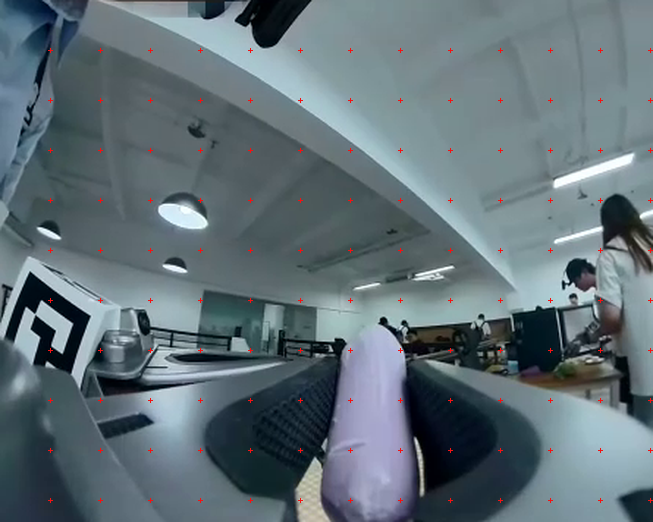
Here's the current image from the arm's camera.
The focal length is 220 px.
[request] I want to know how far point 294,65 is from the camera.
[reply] ~3.4 ft
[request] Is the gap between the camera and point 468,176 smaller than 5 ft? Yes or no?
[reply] No
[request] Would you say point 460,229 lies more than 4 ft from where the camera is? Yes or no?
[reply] Yes
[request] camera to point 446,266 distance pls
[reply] ~17.5 ft
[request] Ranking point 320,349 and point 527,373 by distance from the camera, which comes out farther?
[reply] Point 320,349
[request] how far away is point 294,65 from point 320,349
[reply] ~18.8 ft
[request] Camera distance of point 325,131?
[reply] ~3.6 ft
